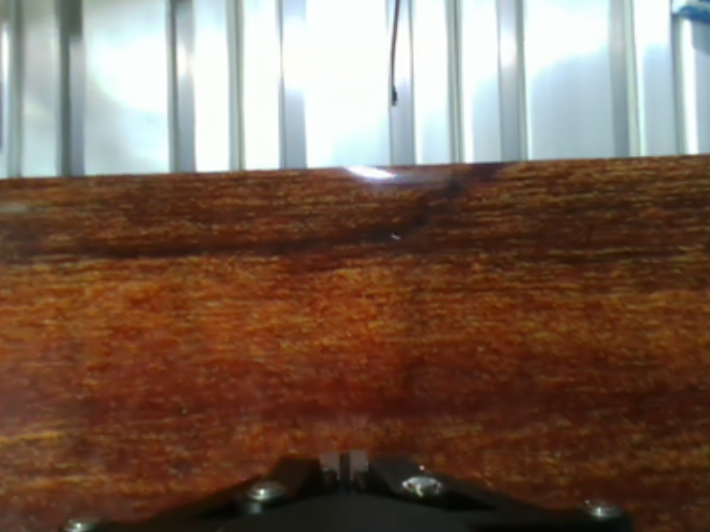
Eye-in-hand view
point column 216, row 509 vs point column 247, row 205 nearer camera: point column 216, row 509
point column 292, row 150 distance to camera: 29.2 cm
point column 306, row 53 z distance from camera: 29.4 cm
estimated depth of point column 333, row 408: 28.5 cm
point column 516, row 434 depth value: 28.4 cm
